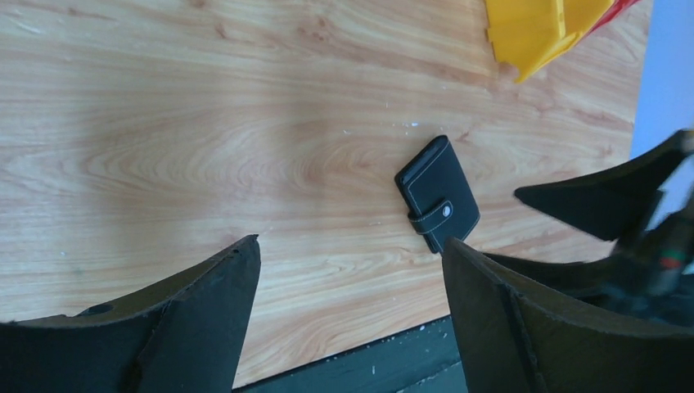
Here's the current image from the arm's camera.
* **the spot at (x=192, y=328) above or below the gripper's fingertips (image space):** below
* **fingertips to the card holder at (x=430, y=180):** 0.20 metres
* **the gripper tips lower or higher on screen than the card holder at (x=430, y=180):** lower
